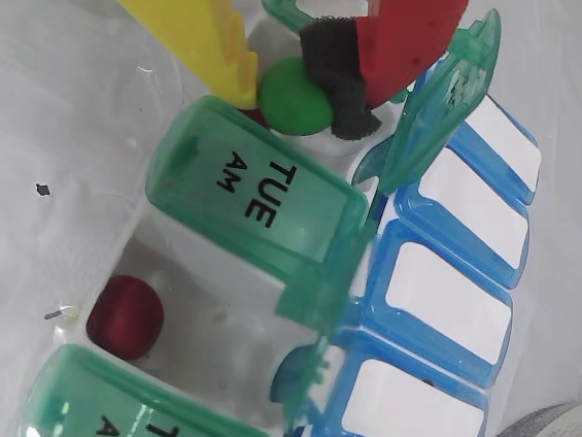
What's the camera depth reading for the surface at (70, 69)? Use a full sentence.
The image puts the surface at (70, 69) at a depth of 103 mm.
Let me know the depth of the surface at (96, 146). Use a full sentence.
Relative to the camera, the surface at (96, 146) sits at a depth of 103 mm.
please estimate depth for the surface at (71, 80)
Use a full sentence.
Measured from the camera, the surface at (71, 80) is 103 mm away.
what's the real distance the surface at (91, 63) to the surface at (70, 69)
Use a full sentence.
A string stretched from the surface at (91, 63) to the surface at (70, 69) would measure 8 mm.
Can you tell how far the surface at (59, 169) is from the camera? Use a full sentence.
Looking through the camera, the surface at (59, 169) is about 99 mm away.
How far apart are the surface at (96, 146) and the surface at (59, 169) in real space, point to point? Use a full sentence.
The straight-line distance between the surface at (96, 146) and the surface at (59, 169) is 16 mm.
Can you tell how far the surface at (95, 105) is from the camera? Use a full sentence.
The surface at (95, 105) lies at roughly 104 mm from the camera.
